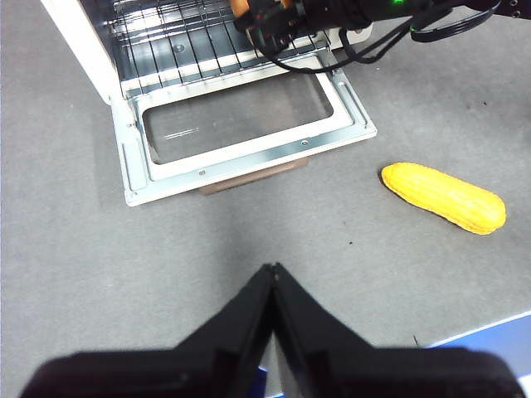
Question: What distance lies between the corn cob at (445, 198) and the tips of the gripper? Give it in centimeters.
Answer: Looks like 34 cm.

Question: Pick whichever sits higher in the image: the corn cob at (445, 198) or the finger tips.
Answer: The corn cob at (445, 198) is higher in the image.

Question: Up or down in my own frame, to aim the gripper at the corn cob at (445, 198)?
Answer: Go down.

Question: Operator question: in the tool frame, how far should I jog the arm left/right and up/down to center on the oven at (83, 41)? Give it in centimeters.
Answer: You'd move 20 cm left and 9 cm up.

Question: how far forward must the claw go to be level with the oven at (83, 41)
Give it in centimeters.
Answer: It's 33 cm.

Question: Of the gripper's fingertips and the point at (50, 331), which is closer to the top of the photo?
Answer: The gripper's fingertips are closer to the top edge than the point at (50, 331).

